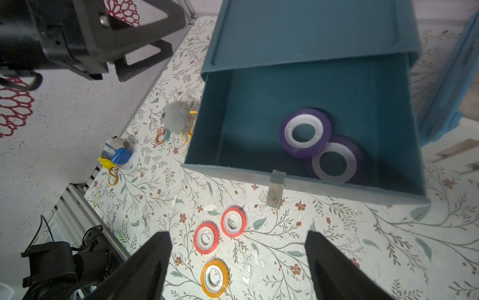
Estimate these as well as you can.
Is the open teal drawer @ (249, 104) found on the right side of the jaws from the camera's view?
Yes

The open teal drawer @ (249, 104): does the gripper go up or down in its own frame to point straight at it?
The gripper should go up.

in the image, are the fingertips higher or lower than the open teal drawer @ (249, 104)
The fingertips are lower in the image.

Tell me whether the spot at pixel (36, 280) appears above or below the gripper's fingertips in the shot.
In the shot, the spot at pixel (36, 280) is below the gripper's fingertips.

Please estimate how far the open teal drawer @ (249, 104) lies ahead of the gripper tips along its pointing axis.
I'd say 6.7 in.

